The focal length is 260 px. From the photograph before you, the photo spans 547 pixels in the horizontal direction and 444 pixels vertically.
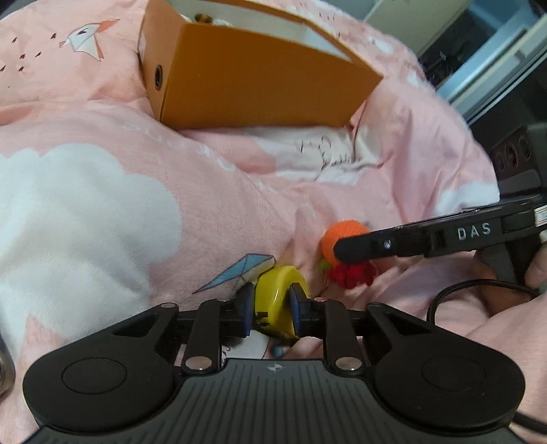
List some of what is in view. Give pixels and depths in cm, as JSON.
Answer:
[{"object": "box", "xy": [253, 79], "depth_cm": 21.5}, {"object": "yellow disc", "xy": [278, 303], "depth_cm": 13.6}, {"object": "quilt", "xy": [102, 204], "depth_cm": 8.1}]

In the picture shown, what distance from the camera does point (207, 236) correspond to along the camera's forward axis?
11.6cm

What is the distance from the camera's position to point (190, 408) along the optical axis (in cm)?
4.1

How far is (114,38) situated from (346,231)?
405 mm

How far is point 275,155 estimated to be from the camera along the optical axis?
0.27 metres

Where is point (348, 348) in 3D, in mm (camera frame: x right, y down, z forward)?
(22, 36, 67)

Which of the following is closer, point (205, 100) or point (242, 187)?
point (242, 187)

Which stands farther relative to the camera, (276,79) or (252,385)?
(276,79)

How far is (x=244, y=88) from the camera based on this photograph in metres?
0.22

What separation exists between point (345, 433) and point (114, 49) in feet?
1.37

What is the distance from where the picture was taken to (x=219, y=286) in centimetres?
12.2

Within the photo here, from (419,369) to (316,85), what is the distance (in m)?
0.29

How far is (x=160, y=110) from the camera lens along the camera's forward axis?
199 millimetres

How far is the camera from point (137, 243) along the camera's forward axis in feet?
0.29

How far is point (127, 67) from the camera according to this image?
22.7 centimetres

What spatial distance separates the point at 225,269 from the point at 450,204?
1.036 feet

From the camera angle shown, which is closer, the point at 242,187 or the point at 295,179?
the point at 242,187

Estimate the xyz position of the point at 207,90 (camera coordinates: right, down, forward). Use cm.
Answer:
(-6.2, -12.5, 20.3)
